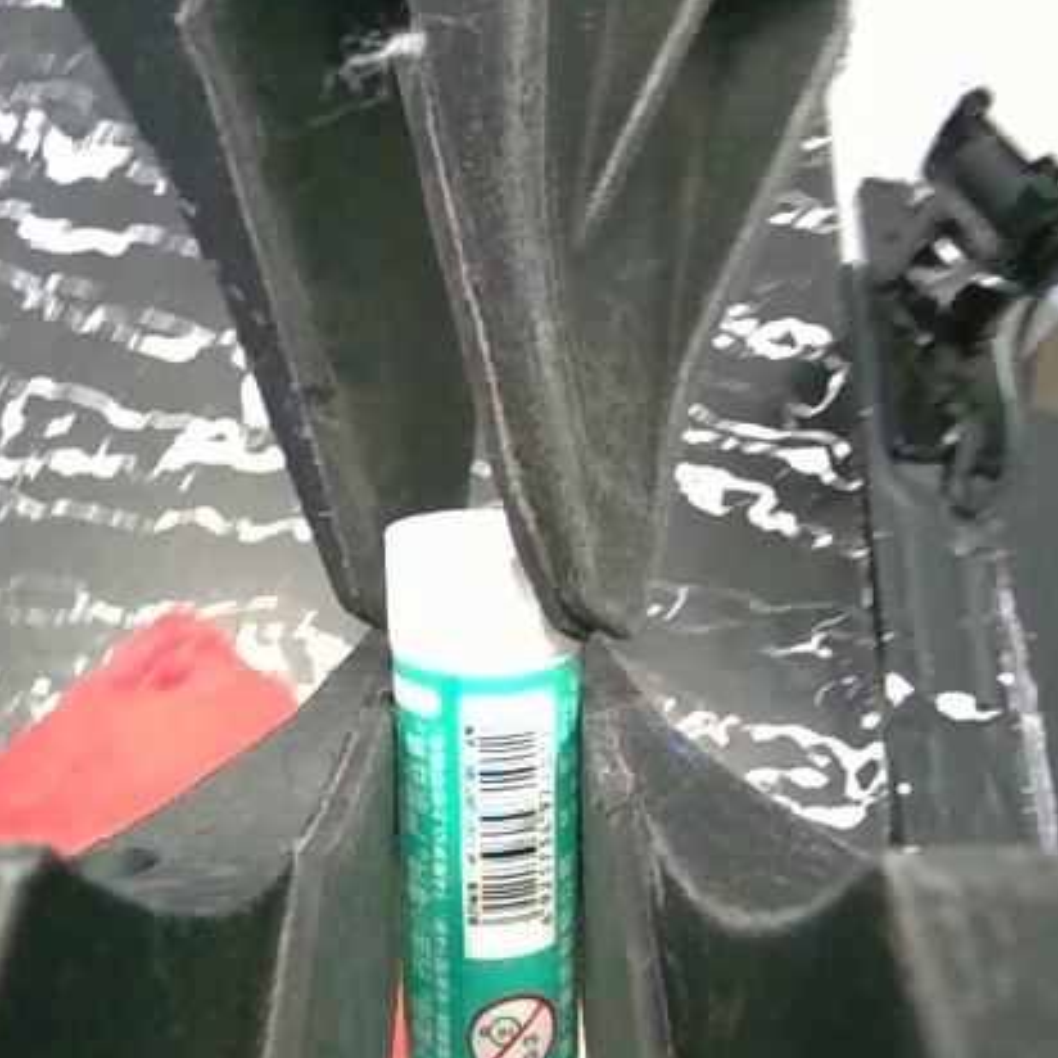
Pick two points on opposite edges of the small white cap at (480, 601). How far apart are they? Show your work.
Physical span ≈ 1.6 cm
Endpoints: (475, 509), (484, 675)
Apparent span = √((484 − 475)² + (675 − 509)²) = 166 px
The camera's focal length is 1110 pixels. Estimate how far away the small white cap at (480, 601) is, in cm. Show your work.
Distance = focal length × physical span ÷ apparent span = 1110 × 1.6 ÷ 166 = 10.7 cm
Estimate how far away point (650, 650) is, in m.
0.49
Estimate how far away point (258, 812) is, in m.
0.09
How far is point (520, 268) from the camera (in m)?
0.09
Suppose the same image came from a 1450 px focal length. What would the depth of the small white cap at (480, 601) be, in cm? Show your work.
Distance = focal length × physical span ÷ apparent span = 1450 × 1.6 ÷ 166 = 14.0 cm
